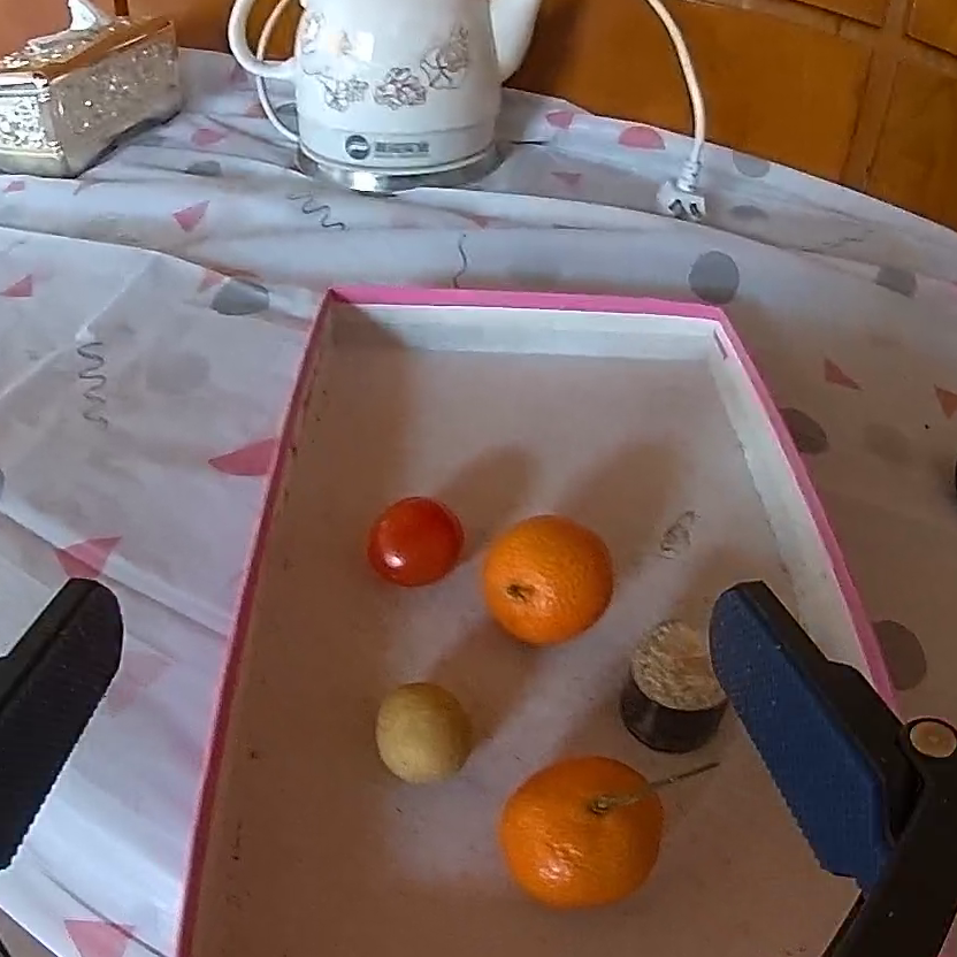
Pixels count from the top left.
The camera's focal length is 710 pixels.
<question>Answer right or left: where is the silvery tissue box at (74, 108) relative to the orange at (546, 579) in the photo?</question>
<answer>Left.</answer>
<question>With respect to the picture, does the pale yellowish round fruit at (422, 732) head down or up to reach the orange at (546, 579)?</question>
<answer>Up.</answer>
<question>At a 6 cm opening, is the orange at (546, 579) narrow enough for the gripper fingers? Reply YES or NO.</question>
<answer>YES.</answer>
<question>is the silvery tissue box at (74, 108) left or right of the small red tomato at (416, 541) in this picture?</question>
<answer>Left.</answer>
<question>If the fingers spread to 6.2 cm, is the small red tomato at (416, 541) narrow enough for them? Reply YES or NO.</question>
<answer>YES.</answer>
